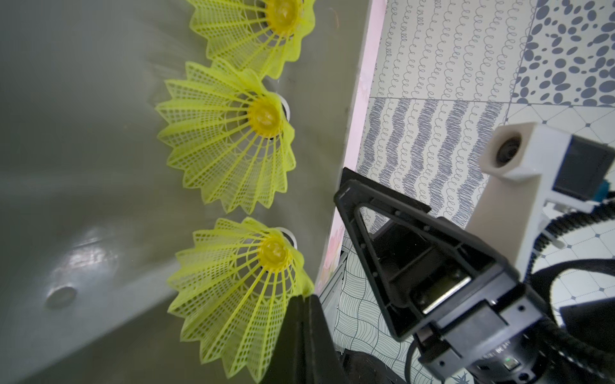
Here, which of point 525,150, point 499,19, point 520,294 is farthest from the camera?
point 499,19

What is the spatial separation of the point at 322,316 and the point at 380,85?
0.56 meters

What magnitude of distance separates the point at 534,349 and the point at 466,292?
0.257 feet

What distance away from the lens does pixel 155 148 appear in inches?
3.84

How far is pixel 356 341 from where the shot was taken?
2.001ft

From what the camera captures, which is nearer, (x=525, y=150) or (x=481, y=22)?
(x=525, y=150)

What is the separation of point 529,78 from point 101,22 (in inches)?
24.25

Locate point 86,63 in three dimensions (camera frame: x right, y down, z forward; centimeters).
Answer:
(-7.3, -3.9, 7.3)

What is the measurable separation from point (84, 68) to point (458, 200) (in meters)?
0.58

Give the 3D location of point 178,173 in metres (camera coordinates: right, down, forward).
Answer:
(-0.063, -0.006, 0.110)

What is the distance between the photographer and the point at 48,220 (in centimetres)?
7.3

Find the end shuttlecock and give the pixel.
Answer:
[240,292]

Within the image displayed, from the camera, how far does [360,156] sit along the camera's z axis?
0.56 m

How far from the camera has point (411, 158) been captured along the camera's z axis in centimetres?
50.8

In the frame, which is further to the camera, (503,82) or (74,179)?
(503,82)

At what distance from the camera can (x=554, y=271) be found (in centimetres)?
14.0

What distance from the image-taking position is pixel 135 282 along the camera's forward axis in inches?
4.00

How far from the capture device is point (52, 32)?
0.07 meters
